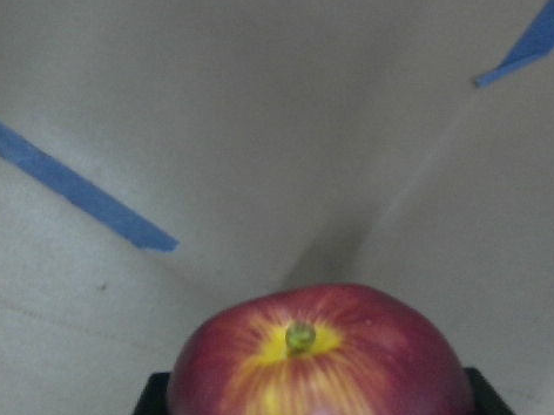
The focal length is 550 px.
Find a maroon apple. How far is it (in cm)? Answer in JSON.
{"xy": [324, 379], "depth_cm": 11.9}
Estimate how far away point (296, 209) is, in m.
0.178
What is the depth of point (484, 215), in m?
0.172
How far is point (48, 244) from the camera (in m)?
0.190
